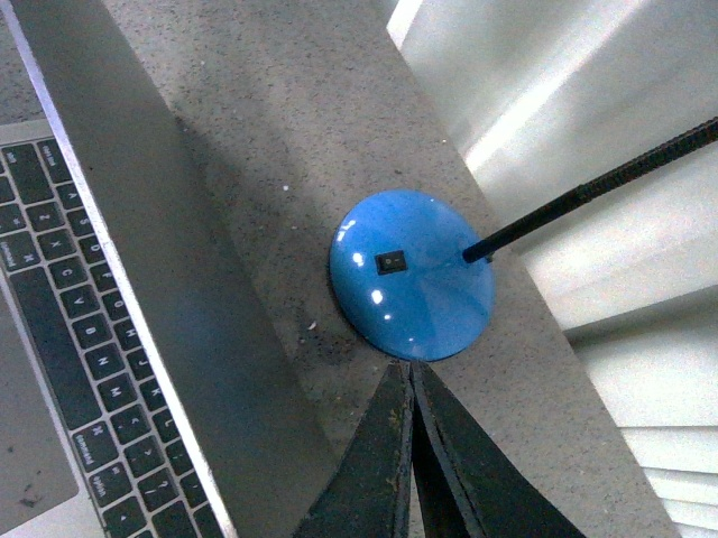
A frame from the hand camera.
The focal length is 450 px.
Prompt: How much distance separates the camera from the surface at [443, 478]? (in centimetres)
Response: Seen from the camera, the surface at [443, 478] lies at a depth of 7.3 centimetres.

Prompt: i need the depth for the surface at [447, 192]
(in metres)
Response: In camera coordinates, the surface at [447, 192] has a depth of 0.399 metres.

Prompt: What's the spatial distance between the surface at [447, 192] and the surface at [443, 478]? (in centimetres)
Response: Taking depth into account, the surface at [447, 192] and the surface at [443, 478] are 35.0 centimetres apart.

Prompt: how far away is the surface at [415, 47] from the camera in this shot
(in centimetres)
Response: The surface at [415, 47] appears at a camera distance of 43.2 centimetres.

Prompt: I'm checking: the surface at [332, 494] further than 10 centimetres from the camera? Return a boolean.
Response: False

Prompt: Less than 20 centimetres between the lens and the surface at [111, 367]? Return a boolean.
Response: False

